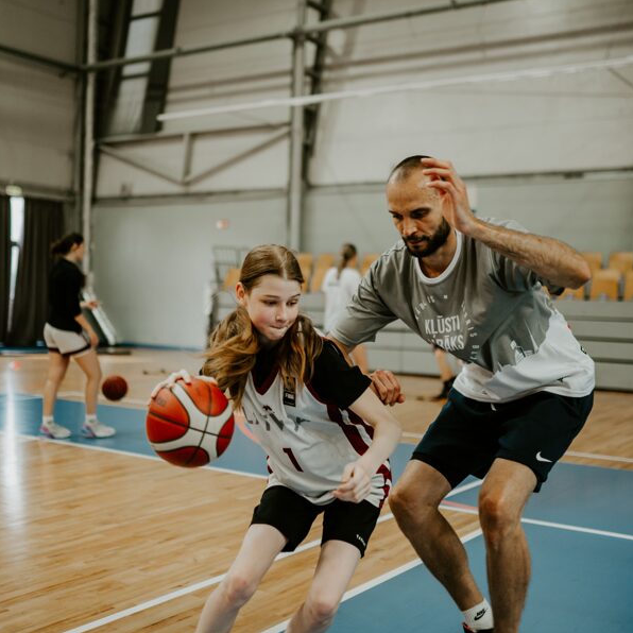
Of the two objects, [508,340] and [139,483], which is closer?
[508,340]

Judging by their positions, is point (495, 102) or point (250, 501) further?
point (495, 102)

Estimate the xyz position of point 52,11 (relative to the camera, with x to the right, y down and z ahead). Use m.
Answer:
(-5.73, -6.63, 17.48)

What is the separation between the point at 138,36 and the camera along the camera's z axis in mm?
17711

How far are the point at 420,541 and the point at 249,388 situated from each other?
2.78 feet

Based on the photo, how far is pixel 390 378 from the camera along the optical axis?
2.72 metres

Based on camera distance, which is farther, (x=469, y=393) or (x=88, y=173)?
(x=88, y=173)

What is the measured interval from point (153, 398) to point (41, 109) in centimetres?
1655

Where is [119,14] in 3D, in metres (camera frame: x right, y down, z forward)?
(-4.42, -6.78, 18.05)

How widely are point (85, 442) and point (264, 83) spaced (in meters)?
11.2

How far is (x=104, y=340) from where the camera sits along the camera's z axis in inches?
672

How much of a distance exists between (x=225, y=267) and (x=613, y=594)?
1395 centimetres

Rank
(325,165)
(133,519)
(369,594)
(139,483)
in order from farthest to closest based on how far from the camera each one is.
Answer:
(325,165) → (139,483) → (133,519) → (369,594)

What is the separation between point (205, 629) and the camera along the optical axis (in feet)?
7.85

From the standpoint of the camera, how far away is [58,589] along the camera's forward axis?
11.3 feet

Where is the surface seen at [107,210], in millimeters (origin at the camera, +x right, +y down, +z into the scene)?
(-4852, -2457, 18715)

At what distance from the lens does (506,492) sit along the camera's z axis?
2561mm

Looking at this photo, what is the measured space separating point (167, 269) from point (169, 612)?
15.1m

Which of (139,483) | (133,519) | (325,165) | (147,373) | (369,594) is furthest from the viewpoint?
(325,165)

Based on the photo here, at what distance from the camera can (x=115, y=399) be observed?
8.24 m

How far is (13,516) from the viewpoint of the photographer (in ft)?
14.9

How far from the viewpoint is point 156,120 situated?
1753 cm

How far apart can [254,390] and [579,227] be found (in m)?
11.4
